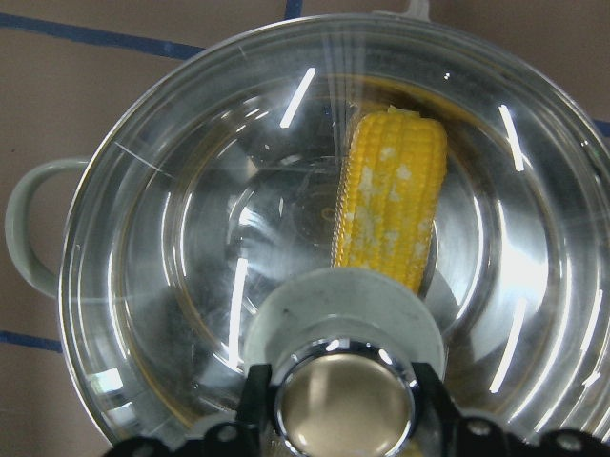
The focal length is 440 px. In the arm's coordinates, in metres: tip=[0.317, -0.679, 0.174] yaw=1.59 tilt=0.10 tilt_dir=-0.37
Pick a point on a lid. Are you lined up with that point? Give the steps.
Lid: at (206, 197)
Where the gripper would land: (340, 391)
Offset right in the picture ≈ -0.077 m
Offset up in the picture ≈ 0.057 m
Picture right, in the arm's axes = (cos(yaw), sin(yaw)) = (cos(1.59), sin(1.59)) = (-0.019, 1.000)
Picture up, in the arm's axes = (-sin(yaw), cos(yaw)) = (-1.000, -0.019)
Move = offset right × picture right + offset up × picture up = -0.077 × (-0.019, 1.000) + 0.057 × (-1.000, -0.019) = (-0.056, -0.078) m
Goal = tip + move = (0.317, -0.679) + (-0.056, -0.078) = (0.261, -0.757) m
Distance to move = √((-0.056)² + (-0.078)²) = 0.096 m
Lined up (within 0.02 m)? 0.096 ≥ 0.02, so no
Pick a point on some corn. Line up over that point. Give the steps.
Corn: at (395, 168)
Where the gripper would land: (340, 391)
Offset right in the picture ≈ 0.029 m
Offset up in the picture ≈ 0.075 m
Picture right, in the arm's axes = (cos(yaw), sin(yaw)) = (cos(1.59), sin(1.59)) = (-0.019, 1.000)
Picture up, in the arm's axes = (-sin(yaw), cos(yaw)) = (-1.000, -0.019)
Move = offset right × picture right + offset up × picture up = 0.029 × (-0.019, 1.000) + 0.075 × (-1.000, -0.019) = (-0.076, 0.028) m
Goal = tip + move = (0.317, -0.679) + (-0.076, 0.028) = (0.241, -0.651) m
Distance to move = √((-0.076)² + 0.028²) = 0.081 m
Already lined up (within 0.02 m)? 0.081 ≥ 0.02, so no
